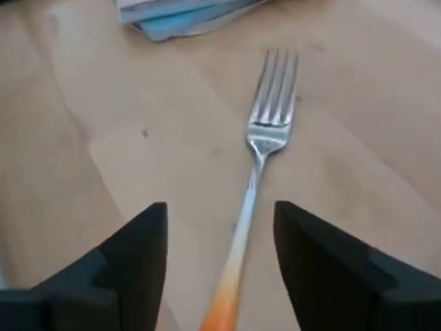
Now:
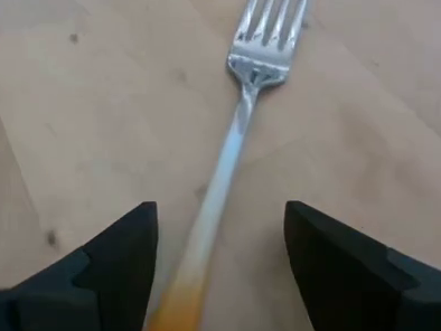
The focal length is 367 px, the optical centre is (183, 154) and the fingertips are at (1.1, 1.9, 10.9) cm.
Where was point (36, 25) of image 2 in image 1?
[120, 127]
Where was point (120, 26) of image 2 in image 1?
[173, 120]
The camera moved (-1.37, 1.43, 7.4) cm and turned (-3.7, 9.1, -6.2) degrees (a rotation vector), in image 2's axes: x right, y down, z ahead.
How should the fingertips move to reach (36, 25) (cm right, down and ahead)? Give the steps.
Match in image 1: (120, 127)
Lens distortion: small
Corrected for the turn = (120, 127) rotated by (3.7, -9.1, 6.2) degrees = (62, 91)
Shift in y = 91 − 25 = 66 px
Pixels from centre = 91 − 154 = -63 px
Depth = (focal length × move down − pixels from centre × move ahead) / shift = (367 × 1.43 − (-63) × 7.4) / 66 = (524.81 − (-466.2)) / 66 = 991.01 / 66 = 15.0 cm
Right of the camera ≈ -6.1 cm
Down from the camera ≈ -5.4 cm
Offset = (right, down, depth) − fingertips = (-6.1, -5.4, 15.0) − (1.1, 1.9, 10.9) = (-7.2, -7.3, 4.1) cm
Would the fingertips close on that exact spot? no
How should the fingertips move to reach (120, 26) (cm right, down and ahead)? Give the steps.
Match in image 1: (173, 120)
Lens distortion: small
Corrected for the turn = (173, 120) rotated by (3.7, -9.1, 6.2) degrees = (119, 91)
Shift in y = 91 − 26 = 65 px
Pixels from centre = 91 − 154 = -63 px
Depth = (focal length × move down − pixels from centre × move ahead) / shift = (367 × 1.43 − (-63) × 7.4) / 65 = (524.81 − (-466.2)) / 65 = 991.01 / 65 = 15.2 cm
Right of the camera = (x − centre x) × depth / focal length = (120 − 183) × 15.2 / 367 = -2.6 cm
Down from the camera = (y − centre y) × depth / focal length = (26 − 154) × 15.2 / 367 = -5.3 cm
Offset = (right, down, depth) − fingertips = (-2.6, -5.3, 15.2) − (1.1, 1.9, 10.9) = (-3.7, -7.2, 4.3) cm
Would the fingertips close on that exact spot? no
